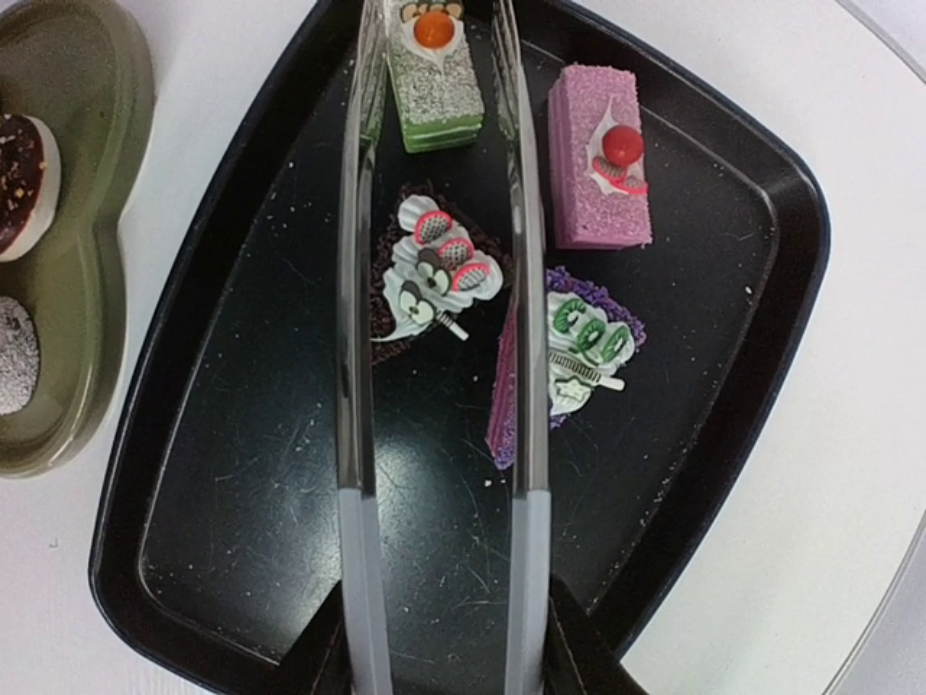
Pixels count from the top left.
Which side of the purple wedge is its near side to the gripper, left or right, as the camera sees it? -> Left
If I nudge the pink block at [598, 157] horizontally to increase its separation from the gripper, does it move right or left? -> Right
